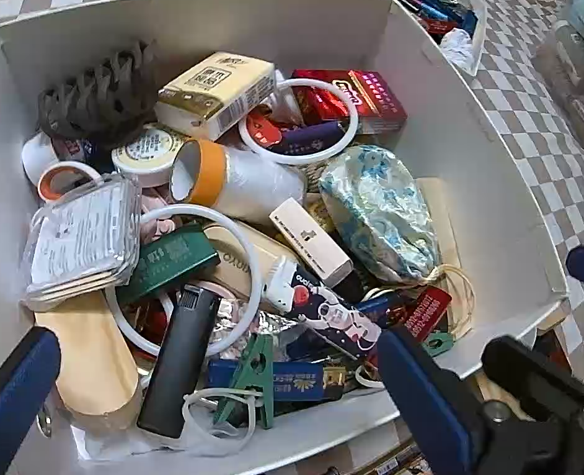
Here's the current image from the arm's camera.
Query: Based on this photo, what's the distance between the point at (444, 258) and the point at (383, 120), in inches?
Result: 4.6
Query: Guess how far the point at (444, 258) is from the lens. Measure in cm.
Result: 27.0
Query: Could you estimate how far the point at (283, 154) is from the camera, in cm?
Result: 23.4
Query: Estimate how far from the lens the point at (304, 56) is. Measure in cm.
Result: 29.1
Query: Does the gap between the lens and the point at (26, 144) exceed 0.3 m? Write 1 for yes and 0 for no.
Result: 0
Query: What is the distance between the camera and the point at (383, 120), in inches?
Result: 11.5
